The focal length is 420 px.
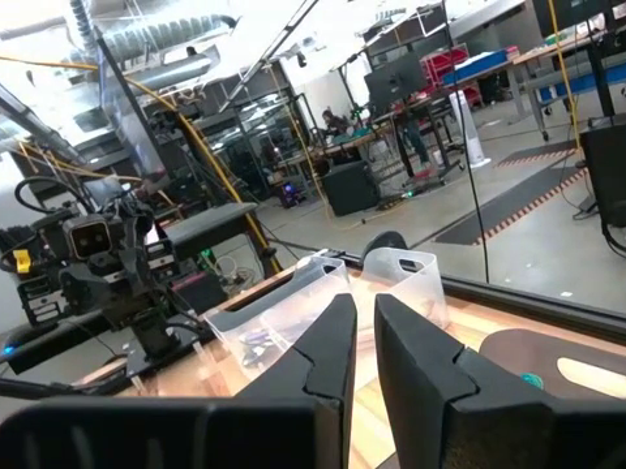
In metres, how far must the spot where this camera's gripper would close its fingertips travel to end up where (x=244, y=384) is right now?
0.491

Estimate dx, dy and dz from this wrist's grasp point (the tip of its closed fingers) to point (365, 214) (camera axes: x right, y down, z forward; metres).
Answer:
(0.546, -0.231, 4.332)

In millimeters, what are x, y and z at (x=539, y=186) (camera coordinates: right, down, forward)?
(1733, -364, 3154)

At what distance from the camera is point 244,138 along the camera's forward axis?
5264mm

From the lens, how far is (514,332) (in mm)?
292

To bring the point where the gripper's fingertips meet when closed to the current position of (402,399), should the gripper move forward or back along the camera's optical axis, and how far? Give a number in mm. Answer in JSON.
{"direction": "back", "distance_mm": 24}

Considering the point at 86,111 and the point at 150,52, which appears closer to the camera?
the point at 150,52

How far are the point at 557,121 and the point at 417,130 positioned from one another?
5.007ft

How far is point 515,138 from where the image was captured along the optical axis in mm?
4871

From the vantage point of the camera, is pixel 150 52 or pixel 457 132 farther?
pixel 457 132

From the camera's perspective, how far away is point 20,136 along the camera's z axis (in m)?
4.728

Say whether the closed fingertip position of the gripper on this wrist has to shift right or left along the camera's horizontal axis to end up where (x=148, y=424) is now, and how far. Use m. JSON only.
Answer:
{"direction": "left", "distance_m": 0.029}

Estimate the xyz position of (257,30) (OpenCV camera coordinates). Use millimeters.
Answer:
(-628, -2338, 4873)

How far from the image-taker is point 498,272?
2177 millimetres

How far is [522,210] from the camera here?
285.3 cm

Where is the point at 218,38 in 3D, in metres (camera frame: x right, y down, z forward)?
(-1.086, -2.271, 4.939)

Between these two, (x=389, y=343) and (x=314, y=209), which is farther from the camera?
(x=314, y=209)

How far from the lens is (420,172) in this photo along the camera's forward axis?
15.645 ft

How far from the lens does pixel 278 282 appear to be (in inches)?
32.95

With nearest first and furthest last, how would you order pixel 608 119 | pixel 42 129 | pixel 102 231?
pixel 102 231, pixel 608 119, pixel 42 129

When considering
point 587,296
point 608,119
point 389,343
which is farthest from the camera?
point 608,119

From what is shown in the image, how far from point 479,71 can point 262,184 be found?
114.37 inches

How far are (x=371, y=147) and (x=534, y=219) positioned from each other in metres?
2.765

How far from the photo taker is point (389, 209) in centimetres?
435.9

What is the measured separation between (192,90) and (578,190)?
13.966ft

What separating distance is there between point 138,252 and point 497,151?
15.920ft

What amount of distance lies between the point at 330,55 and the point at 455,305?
522.4cm
